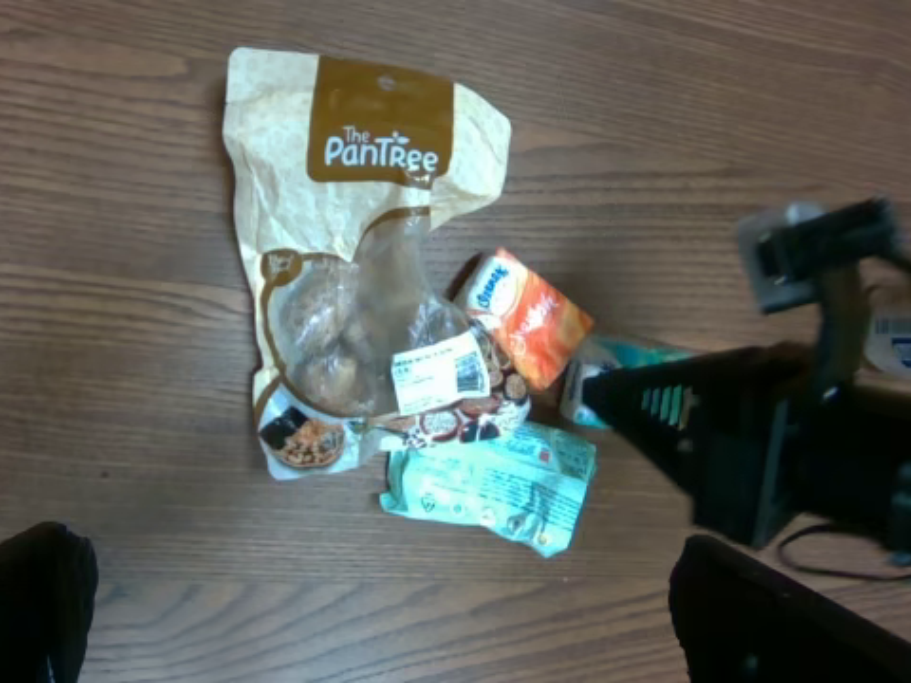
When a scanner sweeps this picture from top to bottom, does it reach the orange packet at (x=536, y=323) later than the tan Pantree pouch? Answer: yes
In the camera image, is it false that the tan Pantree pouch isn't on the light-green packet at (x=507, y=484)'s right? Answer: no
If the orange packet at (x=536, y=323) stays put and the tan Pantree pouch is nudged sideways toward it, is the tan Pantree pouch nudged right or left? Answer: right
If you crop this photo from the top edge downward, is the light-green packet at (x=507, y=484) the last of the two to be cut away, compared with the tan Pantree pouch? Answer: yes
